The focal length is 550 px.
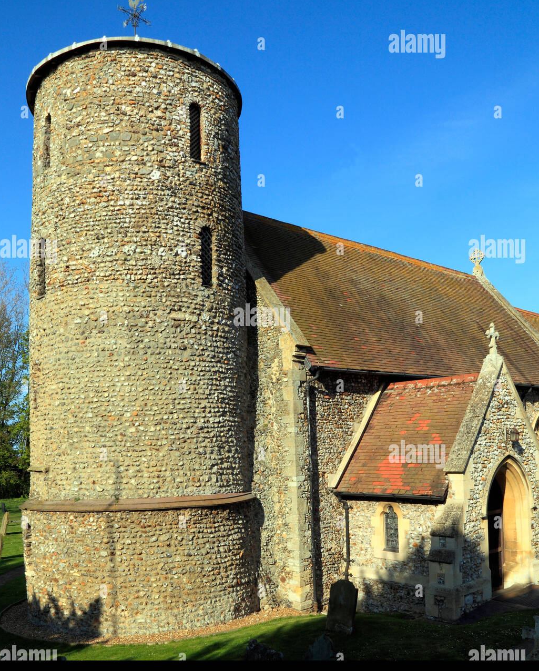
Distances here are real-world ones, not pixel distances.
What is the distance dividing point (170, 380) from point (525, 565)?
10181 millimetres

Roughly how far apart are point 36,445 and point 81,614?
401cm

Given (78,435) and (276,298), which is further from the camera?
(276,298)

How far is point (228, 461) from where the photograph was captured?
12795 millimetres

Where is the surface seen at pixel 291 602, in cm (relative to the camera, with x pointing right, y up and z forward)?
(52, -628, 1279)

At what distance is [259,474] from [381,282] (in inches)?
389

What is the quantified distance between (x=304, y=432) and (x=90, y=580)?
19.0ft

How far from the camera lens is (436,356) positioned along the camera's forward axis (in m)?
18.0

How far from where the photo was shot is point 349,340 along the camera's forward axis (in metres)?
15.9

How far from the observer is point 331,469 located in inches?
561

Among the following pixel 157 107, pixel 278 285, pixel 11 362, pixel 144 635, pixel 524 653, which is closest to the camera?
pixel 524 653

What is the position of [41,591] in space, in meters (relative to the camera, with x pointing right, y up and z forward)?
(-4.98, -5.59, 11.82)

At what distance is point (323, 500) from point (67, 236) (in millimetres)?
8996

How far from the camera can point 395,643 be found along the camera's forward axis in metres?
9.58

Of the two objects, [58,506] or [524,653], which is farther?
[58,506]

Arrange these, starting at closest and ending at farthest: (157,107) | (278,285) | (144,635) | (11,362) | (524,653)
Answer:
(524,653)
(144,635)
(157,107)
(278,285)
(11,362)

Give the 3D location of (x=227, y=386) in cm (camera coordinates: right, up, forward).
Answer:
(-100, -122, 1312)

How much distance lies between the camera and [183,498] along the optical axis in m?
11.7

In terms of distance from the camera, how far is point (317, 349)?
47.7 ft

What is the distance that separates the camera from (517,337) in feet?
77.2

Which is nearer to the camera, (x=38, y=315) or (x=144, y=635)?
(x=144, y=635)

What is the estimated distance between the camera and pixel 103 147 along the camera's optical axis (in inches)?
498

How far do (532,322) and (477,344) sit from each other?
9267 mm
